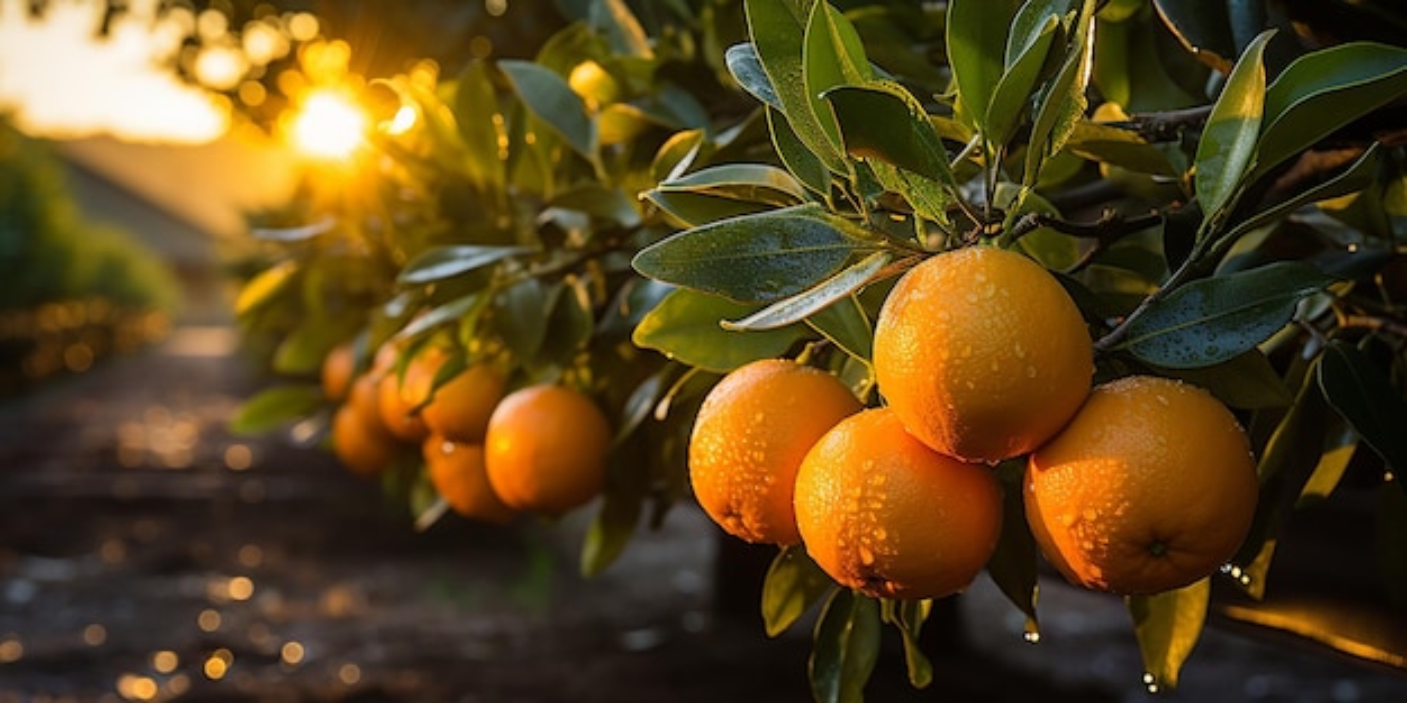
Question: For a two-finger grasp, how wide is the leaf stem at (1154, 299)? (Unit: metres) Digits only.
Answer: 0.003

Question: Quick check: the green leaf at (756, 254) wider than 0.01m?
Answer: Yes

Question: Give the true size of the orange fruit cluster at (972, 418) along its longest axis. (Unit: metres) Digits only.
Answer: 0.183

